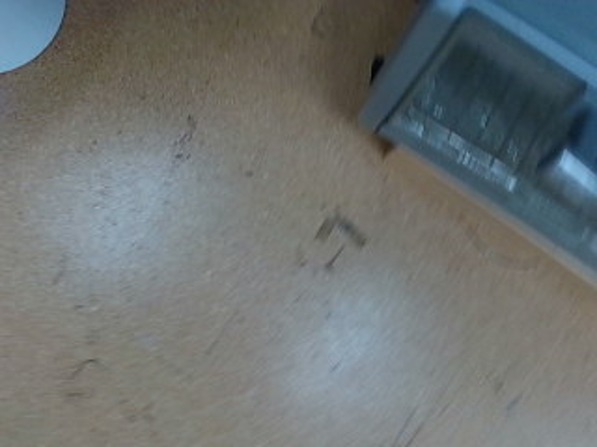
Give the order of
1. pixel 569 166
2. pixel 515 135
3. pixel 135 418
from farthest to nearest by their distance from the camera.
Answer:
pixel 135 418 → pixel 515 135 → pixel 569 166

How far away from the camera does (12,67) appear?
1.677 ft

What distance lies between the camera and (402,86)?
1.251ft

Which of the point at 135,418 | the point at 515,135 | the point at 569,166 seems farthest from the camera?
the point at 135,418

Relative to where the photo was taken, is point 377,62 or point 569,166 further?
point 377,62

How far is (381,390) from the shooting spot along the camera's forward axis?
0.537 metres

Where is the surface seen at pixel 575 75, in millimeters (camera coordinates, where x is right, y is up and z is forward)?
(142, 77, 304)

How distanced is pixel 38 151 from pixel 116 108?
7.9 cm

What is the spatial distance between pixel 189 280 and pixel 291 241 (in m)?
0.101

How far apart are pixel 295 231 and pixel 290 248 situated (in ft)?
0.055

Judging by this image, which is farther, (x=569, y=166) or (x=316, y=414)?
(x=316, y=414)

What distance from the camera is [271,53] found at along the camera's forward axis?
0.539m

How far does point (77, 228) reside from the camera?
51.9 centimetres

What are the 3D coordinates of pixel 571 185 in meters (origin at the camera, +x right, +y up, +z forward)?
(0.136, 0.018, 0.295)

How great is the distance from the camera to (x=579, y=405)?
0.551 meters

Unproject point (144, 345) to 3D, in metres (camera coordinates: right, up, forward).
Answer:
(-0.148, -0.113, 0.520)

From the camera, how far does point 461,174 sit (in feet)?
1.515

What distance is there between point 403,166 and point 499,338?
18.7 centimetres

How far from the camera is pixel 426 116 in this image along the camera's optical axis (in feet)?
1.446

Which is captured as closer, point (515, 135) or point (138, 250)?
point (515, 135)

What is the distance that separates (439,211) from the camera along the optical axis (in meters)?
0.546

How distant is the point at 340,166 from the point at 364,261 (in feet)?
0.306

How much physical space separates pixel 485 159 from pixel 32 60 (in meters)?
0.406
